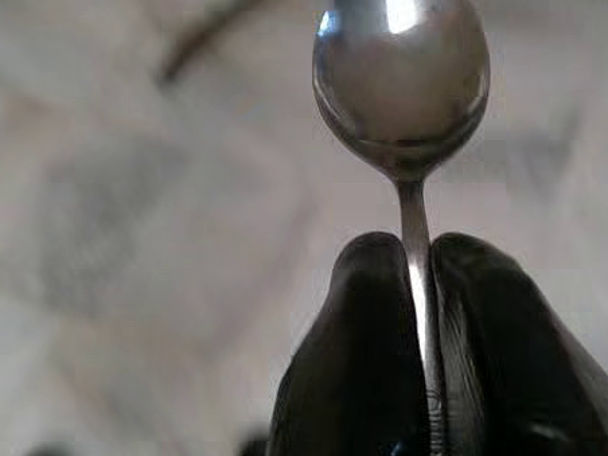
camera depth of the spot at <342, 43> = 4.5 in.
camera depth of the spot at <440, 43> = 4.4 in.
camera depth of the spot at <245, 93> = 31.3 in.
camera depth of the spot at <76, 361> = 26.4 in.
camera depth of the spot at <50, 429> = 25.9 in.
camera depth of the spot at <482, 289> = 2.8 in.
